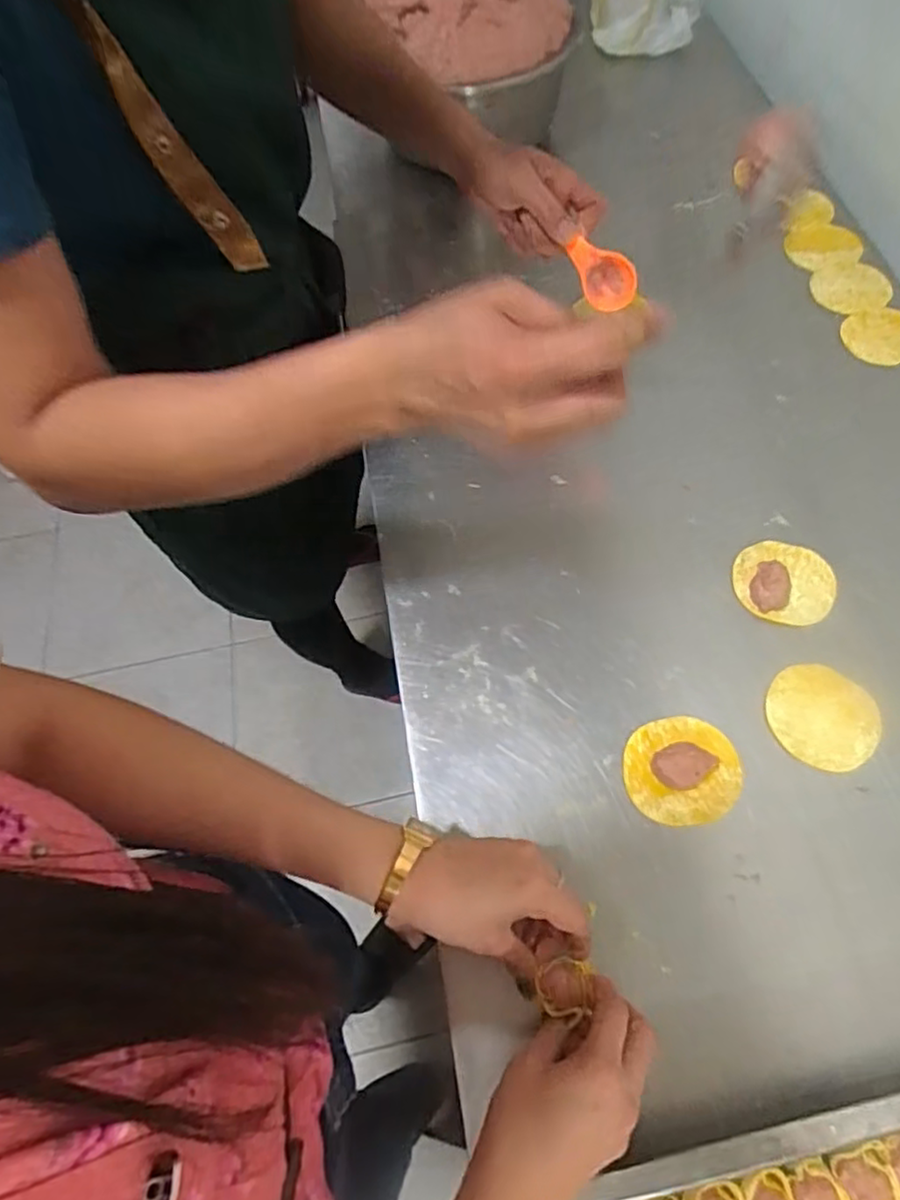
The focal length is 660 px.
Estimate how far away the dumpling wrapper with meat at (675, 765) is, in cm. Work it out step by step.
Opposite edges: (621, 771), (742, 771)
Actual size ≈ 9.0 cm
Apparent size = 742 − 621 = 121 px
Depth = focal length × actual size ÷ apparent size = 660 × 9.0 ÷ 121 = 49.1 cm
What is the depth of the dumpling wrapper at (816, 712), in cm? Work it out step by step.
Opposite edges: (764, 715), (881, 715)
Actual size ≈ 9.1 cm
Apparent size = 881 − 764 = 117 px
Depth = focal length × actual size ÷ apparent size = 660 × 9.1 ÷ 117 = 51.3 cm
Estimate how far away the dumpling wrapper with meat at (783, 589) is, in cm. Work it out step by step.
Opposite edges: (731, 584), (837, 584)
Actual size ≈ 9.0 cm
Apparent size = 837 − 731 = 106 px
Depth = focal length × actual size ÷ apparent size = 660 × 9.0 ÷ 106 = 56.0 cm
